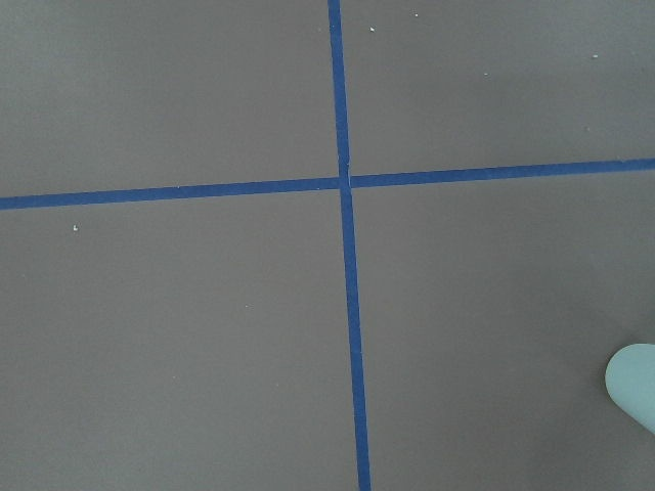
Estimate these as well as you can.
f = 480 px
How far does the camera sit from the spot at column 79, row 110? (in centimetres)

About 39.2cm

Is distance camera to the spot at column 173, row 384 smaller than 51cm?

Yes

Is the separation between the spot at column 529, row 187 and the camera under 21cm?

No

So how far away from us is the spot at column 517, row 323 in this picture? (in centimetres)

About 39.4cm

